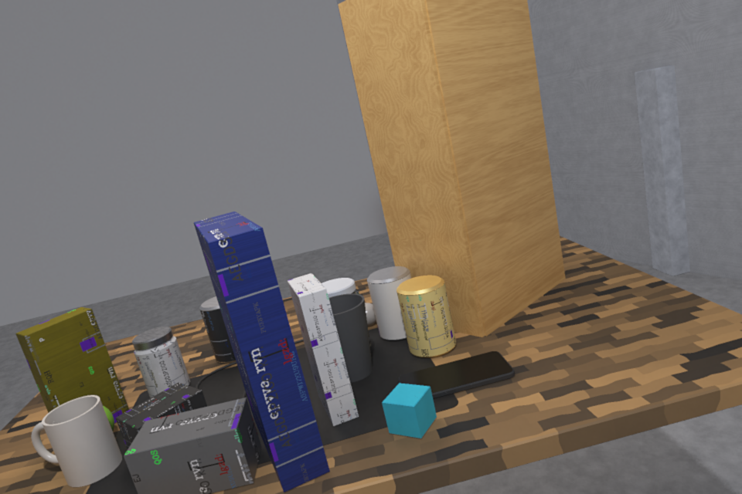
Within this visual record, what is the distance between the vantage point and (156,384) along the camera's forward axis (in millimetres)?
860

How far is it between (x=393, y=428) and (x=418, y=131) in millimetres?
423

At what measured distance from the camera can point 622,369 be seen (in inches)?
26.40

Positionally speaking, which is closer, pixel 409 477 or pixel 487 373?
pixel 409 477

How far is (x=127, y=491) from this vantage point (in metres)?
0.649

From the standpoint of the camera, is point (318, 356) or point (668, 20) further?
point (668, 20)

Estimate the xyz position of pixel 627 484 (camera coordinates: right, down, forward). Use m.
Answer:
(0.746, 0.690, 1.552)

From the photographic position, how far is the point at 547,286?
95.7 centimetres

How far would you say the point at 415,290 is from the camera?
2.581ft

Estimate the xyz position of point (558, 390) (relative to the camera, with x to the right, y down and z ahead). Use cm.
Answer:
(23.1, 17.6, 65.8)

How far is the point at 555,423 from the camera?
23.51 inches

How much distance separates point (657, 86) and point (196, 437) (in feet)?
9.088

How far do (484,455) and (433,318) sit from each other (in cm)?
24.7

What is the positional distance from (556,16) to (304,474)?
3213mm

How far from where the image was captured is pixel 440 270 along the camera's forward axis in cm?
86.0

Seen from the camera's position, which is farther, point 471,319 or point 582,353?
point 471,319

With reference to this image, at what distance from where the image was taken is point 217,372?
93.2 centimetres
